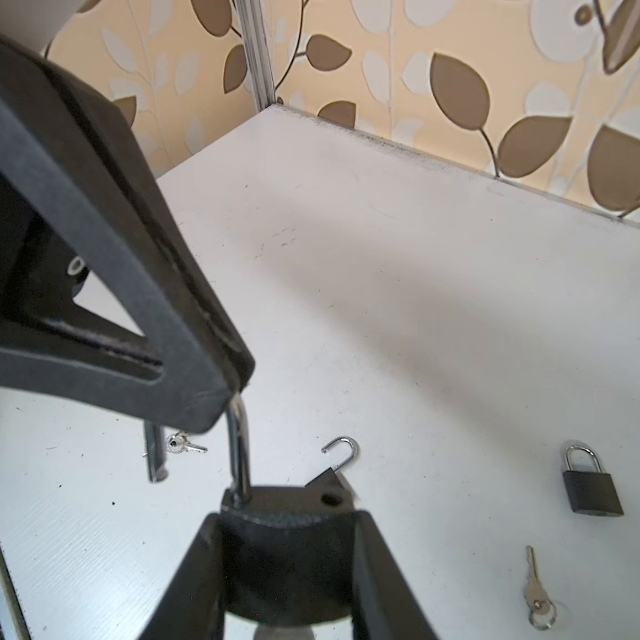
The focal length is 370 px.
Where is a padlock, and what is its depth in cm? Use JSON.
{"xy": [590, 488], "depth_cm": 28.8}
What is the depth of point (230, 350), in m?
0.086
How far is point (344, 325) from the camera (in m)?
0.427
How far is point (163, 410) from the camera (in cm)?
8.0
